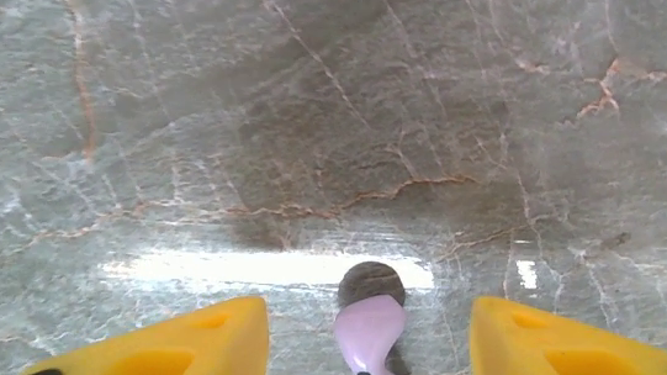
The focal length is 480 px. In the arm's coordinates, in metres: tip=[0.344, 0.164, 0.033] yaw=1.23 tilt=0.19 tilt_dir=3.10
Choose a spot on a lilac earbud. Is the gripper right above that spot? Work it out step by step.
Lilac earbud: pixel (369, 326)
Where the gripper would land: (373, 270)
Gap right in the image ~ 0.000 m
Gap up in the image ~ -0.012 m
Image right, in the arm's axes = (cos(yaw), sin(yaw)) = (cos(1.23), sin(1.23)) = (0.334, 0.942)
Image up, in the arm's axes = (-sin(yaw), cos(yaw)) = (-0.942, 0.334)
Move = gap right * image right + gap up * image up = 0.000 * (0.334, 0.942) + (-0.012) * (-0.942, 0.334) = (0.011, -0.004) m
Target = tip + move = (0.344, 0.164) + (0.011, -0.004) = (0.355, 0.160) m
Length of the move = sqrt(0.011**2 + (-0.004)**2) = 0.012 m
Lined up (within 0.02 m)? 0.012 < 0.02, so yes
